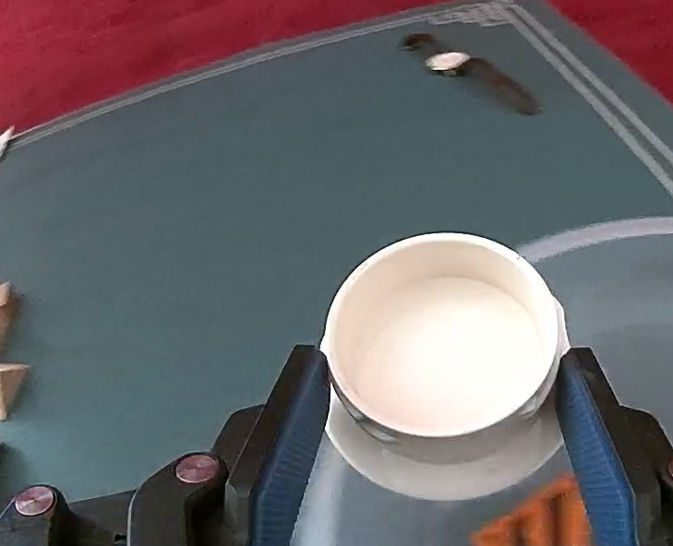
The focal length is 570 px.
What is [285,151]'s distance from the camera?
393 millimetres

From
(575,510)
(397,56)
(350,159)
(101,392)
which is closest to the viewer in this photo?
(575,510)

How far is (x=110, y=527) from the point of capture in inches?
3.15

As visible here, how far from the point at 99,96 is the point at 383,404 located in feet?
2.043

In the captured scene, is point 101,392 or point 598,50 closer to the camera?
point 101,392

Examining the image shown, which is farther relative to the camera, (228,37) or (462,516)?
(228,37)

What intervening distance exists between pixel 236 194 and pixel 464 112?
162mm

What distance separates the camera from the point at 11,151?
59.2 cm

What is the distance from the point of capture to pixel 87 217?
1.341 feet

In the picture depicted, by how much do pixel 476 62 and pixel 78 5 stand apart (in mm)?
462

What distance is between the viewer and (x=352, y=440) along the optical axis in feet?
0.422

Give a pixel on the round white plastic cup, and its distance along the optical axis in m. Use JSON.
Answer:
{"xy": [443, 347], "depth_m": 0.128}

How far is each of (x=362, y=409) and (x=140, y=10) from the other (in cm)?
59.0

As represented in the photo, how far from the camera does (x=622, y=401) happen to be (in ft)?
0.609

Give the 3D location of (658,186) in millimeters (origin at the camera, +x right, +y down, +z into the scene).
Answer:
(167, -43, 262)

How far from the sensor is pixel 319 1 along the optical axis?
0.558 m

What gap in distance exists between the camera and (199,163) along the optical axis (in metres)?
0.415

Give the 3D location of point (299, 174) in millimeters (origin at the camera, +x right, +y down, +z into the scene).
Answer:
(-24, -62, 365)
